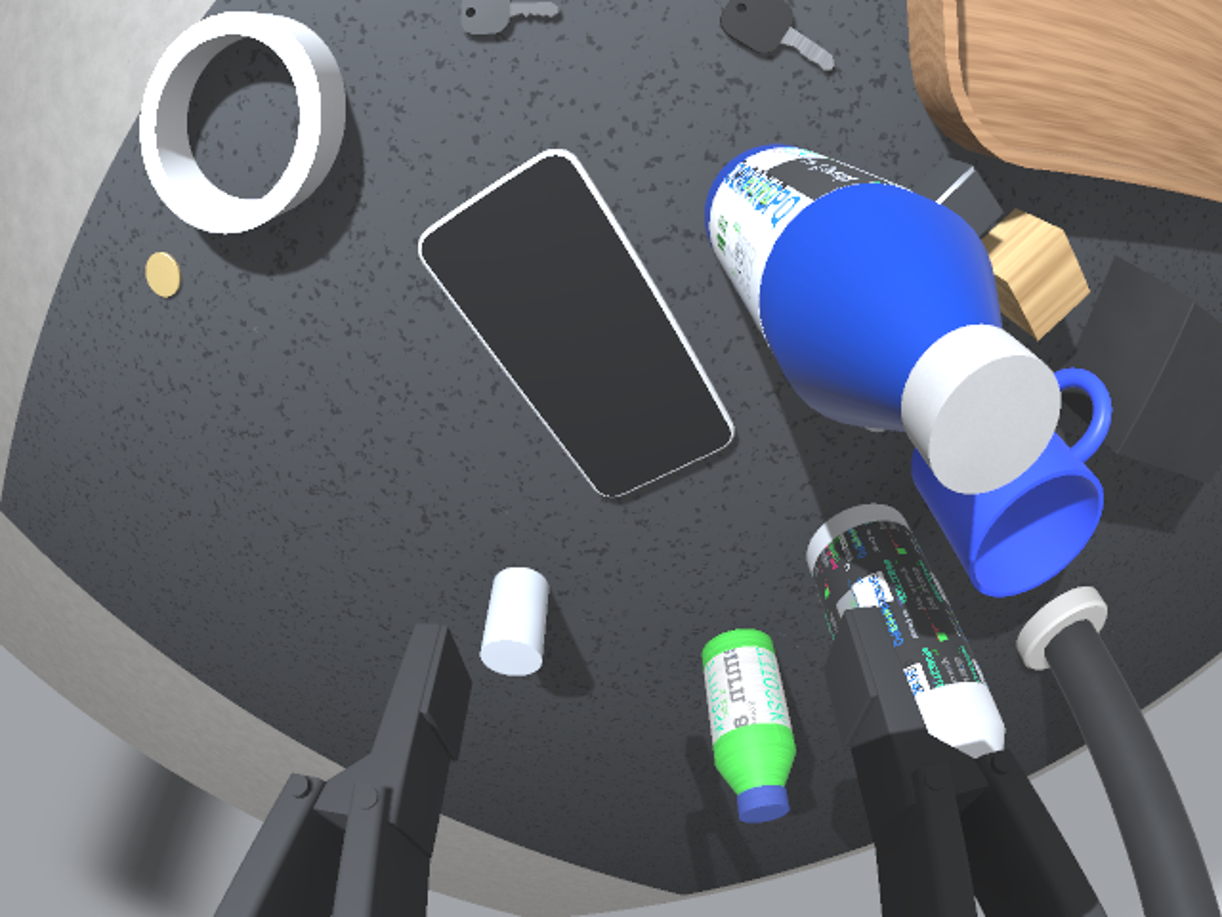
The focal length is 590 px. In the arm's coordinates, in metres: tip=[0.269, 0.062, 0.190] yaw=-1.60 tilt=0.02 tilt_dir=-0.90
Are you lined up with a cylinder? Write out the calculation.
Cylinder: at (516, 621)
Where the gripper would land: (629, 357)
Gap right in the image ≈ -0.068 m
Gap up in the image ≈ -0.135 m
Image right, in the arm's axes = (cos(yaw), sin(yaw)) = (cos(-1.60), sin(-1.60)) = (-0.029, -1.000)
Image up, in the arm's axes = (-sin(yaw), cos(yaw)) = (1.000, -0.029)
Move = gap right · image right + gap up · image up = -0.068 · (-0.029, -1.000) + (-0.135) · (1.000, -0.029) = (-0.133, 0.072) m
Goal = tip + move = (0.269, 0.062) + (-0.133, 0.072) = (0.136, 0.134) m
Length of the move = √((-0.133)² + 0.072²) = 0.151 m
Lined up (within 0.02 m)? 0.151 ≥ 0.02, so no
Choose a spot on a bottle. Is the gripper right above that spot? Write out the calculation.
Bottle: at (883, 312)
Where the gripper would land: (629, 357)
Gap right in the image ≈ 0.051 m
Gap up in the image ≈ 0.071 m
Image right, in the arm's axes = (cos(yaw), sin(yaw)) = (cos(-1.60), sin(-1.60)) = (-0.029, -1.000)
Image up, in the arm's axes = (-sin(yaw), cos(yaw)) = (1.000, -0.029)
Move = gap right · image right + gap up · image up = 0.051 · (-0.029, -1.000) + 0.071 · (1.000, -0.029) = (0.070, -0.053) m
Goal = tip + move = (0.269, 0.062) + (0.070, -0.053) = (0.339, 0.009) m
Length of the move = √(0.070² + (-0.053)²) = 0.088 m
Lined up (within 0.02 m)? 0.088 ≥ 0.02, so no
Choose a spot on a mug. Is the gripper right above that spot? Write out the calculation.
Mug: at (1033, 518)
Where the gripper would land: (629, 357)
Gap right in the image ≈ 0.227 m
Gap up in the image ≈ -0.088 m
Image right, in the arm's axes = (cos(yaw), sin(yaw)) = (cos(-1.60), sin(-1.60)) = (-0.029, -1.000)
Image up, in the arm's axes = (-sin(yaw), cos(yaw)) = (1.000, -0.029)
Move = gap right · image right + gap up · image up = 0.227 · (-0.029, -1.000) + (-0.088) · (1.000, -0.029) = (-0.095, -0.224) m
Goal = tip + move = (0.269, 0.062) + (-0.095, -0.224) = (0.174, -0.162) m
Length of the move = √((-0.095)² + (-0.224)²) = 0.243 m
Lined up (within 0.02 m)? 0.243 ≥ 0.02, so no
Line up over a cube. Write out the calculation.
Cube: at (961, 193)
Where the gripper would land: (629, 357)
Gap right in the image ≈ 0.137 m
Gap up in the image ≈ 0.079 m
Image right, in the arm's axes = (cos(yaw), sin(yaw)) = (cos(-1.60), sin(-1.60)) = (-0.029, -1.000)
Image up, in the arm's axes = (-sin(yaw), cos(yaw)) = (1.000, -0.029)
Move = gap right · image right + gap up · image up = 0.137 · (-0.029, -1.000) + 0.079 · (1.000, -0.029) = (0.075, -0.139) m
Goal = tip + move = (0.269, 0.062) + (0.075, -0.139) = (0.344, -0.077) m
Length of the move = √(0.075² + (-0.139)²) = 0.158 m
Already lined up (within 0.02 m)? 0.158 ≥ 0.02, so no
